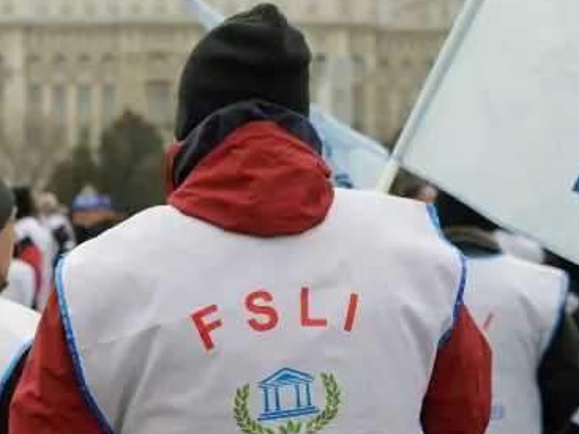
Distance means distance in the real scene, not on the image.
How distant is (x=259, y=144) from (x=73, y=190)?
39.2 meters

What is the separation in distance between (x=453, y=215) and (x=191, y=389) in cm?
199

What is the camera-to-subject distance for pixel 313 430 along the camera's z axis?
1611mm

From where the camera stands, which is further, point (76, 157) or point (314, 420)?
point (76, 157)

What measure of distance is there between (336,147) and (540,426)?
227cm

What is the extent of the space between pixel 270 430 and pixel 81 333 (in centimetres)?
35

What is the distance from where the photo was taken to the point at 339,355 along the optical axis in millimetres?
1614

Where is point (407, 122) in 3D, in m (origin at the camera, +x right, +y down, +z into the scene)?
(0.28, -0.22, 2.31)

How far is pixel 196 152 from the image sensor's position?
1.69 m

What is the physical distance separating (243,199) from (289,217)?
0.08 metres

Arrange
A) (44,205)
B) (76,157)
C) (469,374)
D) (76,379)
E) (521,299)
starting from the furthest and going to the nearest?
(76,157) > (44,205) > (521,299) > (469,374) > (76,379)

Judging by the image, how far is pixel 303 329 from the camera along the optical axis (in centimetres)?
159

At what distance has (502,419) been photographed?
3197 mm

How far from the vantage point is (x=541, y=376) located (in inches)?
128

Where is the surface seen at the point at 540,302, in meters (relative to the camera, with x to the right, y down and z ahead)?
(0.81, 0.28, 3.20)

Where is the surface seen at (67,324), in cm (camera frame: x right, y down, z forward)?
(-36, 17, 153)

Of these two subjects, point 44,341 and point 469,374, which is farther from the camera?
point 469,374

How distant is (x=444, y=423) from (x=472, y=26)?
0.93 metres

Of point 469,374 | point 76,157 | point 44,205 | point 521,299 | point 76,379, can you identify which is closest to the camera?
point 76,379

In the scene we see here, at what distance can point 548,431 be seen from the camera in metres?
3.36

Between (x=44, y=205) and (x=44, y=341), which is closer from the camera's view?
(x=44, y=341)

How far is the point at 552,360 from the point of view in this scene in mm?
3241

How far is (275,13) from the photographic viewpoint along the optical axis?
5.95 ft
